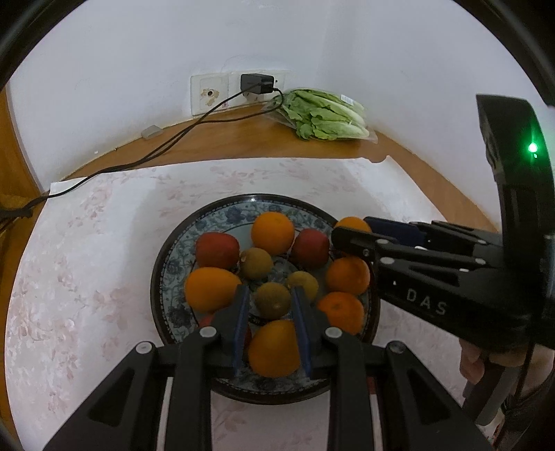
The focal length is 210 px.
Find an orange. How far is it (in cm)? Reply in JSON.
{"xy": [272, 232], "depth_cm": 16.2}
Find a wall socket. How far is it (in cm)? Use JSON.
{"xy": [208, 88], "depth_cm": 34.3}
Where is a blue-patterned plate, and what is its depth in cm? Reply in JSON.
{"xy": [234, 215], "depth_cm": 19.5}
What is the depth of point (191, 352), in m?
0.065
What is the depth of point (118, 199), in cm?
20.6
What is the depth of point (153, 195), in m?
0.216
